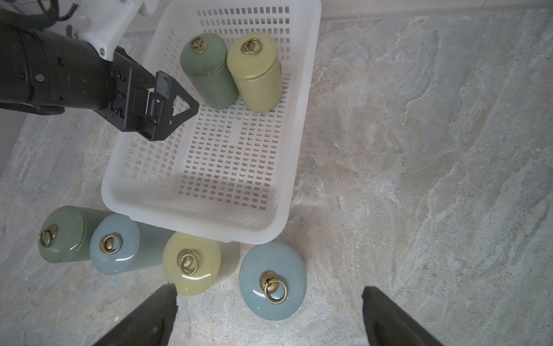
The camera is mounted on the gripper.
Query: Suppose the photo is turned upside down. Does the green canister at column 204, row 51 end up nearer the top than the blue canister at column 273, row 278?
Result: no
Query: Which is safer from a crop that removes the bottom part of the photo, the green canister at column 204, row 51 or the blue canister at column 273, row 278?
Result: the green canister
